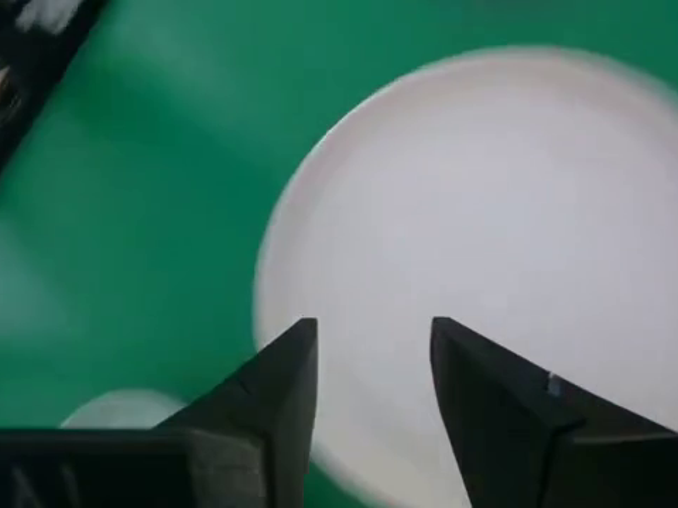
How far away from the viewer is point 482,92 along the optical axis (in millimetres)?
214

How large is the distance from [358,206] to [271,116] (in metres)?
0.10

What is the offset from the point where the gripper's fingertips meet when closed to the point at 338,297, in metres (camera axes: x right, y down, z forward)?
(-0.008, 0.002, 0.115)

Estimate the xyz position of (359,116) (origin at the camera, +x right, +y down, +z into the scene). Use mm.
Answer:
(11, -73, 245)

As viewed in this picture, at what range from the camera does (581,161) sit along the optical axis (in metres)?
0.18

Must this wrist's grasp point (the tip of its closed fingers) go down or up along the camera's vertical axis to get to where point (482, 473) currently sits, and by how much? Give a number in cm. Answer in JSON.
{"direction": "down", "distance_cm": 1.9}

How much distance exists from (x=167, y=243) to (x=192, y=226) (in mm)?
24

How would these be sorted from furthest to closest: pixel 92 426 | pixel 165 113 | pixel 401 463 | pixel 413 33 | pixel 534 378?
pixel 165 113, pixel 92 426, pixel 413 33, pixel 401 463, pixel 534 378

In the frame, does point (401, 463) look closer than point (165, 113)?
Yes

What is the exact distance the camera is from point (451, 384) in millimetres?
92

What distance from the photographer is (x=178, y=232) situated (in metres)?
0.30

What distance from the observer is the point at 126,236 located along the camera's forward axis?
33.2 cm

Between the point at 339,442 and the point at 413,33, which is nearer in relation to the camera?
the point at 339,442

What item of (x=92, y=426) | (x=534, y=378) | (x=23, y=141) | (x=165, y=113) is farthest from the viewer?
(x=23, y=141)

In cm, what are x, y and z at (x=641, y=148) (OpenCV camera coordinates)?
(11.6, -4.0, 17.7)

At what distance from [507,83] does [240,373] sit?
18.6 cm

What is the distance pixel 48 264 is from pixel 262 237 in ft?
0.74

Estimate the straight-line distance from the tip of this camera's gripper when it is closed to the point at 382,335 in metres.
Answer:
0.10

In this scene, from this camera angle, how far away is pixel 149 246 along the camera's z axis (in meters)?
0.32

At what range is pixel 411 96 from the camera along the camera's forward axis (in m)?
0.23

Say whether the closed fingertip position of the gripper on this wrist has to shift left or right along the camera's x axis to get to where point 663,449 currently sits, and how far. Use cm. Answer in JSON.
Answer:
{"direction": "right", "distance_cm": 2.2}

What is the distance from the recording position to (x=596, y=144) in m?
0.18

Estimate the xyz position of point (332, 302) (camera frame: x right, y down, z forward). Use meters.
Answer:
(-0.003, 0.024, 0.225)

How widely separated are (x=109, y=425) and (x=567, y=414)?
11.75 inches

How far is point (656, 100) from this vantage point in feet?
0.60

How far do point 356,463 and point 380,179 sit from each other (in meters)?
0.13
